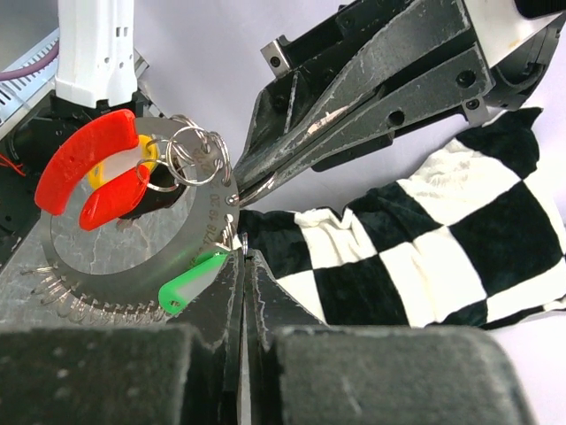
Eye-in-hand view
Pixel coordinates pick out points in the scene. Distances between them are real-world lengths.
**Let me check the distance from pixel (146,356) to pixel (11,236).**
It comes to 439 millimetres.

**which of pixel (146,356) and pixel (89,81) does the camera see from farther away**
I think pixel (89,81).

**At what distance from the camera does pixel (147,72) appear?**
674 millimetres.

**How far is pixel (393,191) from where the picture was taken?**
748 millimetres from the camera.

